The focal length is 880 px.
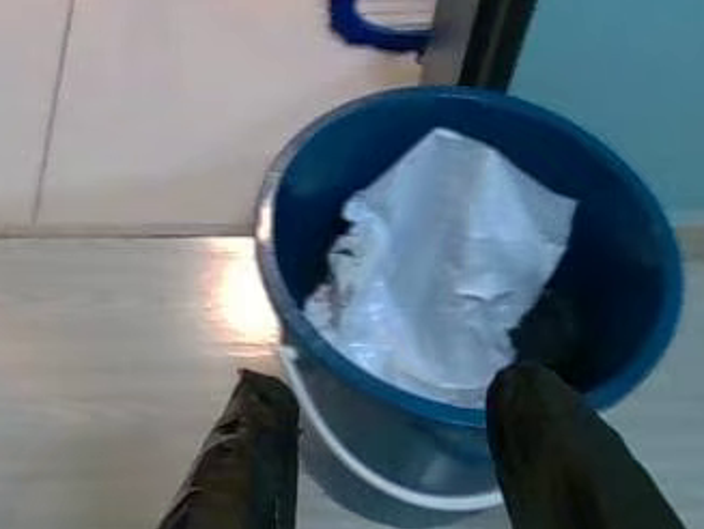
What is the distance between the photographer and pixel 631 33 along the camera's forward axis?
2.353ft

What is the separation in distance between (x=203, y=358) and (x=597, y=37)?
448 millimetres

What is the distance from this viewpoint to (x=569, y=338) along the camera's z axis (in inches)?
27.93

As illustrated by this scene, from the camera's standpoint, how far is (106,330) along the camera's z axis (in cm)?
84.7

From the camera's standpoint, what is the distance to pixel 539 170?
0.713 metres

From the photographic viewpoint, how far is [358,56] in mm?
1122

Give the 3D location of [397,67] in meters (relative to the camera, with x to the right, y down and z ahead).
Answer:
(0.055, -0.243, 1.116)

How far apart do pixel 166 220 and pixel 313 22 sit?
1.223 ft

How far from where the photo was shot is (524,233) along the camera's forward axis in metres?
0.699

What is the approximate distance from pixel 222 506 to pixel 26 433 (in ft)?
2.545

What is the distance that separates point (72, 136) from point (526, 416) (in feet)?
3.185

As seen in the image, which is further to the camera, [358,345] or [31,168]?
[31,168]

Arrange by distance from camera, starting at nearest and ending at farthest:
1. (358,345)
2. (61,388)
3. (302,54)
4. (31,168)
1. (358,345)
2. (61,388)
3. (31,168)
4. (302,54)

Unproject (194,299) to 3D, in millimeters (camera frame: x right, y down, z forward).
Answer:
(-158, 37, 876)

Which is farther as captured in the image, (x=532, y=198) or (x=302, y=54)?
(x=302, y=54)

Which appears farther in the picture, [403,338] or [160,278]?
[160,278]

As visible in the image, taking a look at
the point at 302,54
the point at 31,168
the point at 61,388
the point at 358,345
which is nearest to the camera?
the point at 358,345

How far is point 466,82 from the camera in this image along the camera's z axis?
82.0cm

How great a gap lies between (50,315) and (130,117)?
0.279m

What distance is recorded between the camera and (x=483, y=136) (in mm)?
721

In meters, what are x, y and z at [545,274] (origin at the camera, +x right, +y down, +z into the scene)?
(0.152, 0.009, 0.704)

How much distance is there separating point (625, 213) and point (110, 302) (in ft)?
1.606

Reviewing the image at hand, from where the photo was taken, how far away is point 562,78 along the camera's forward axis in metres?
0.753
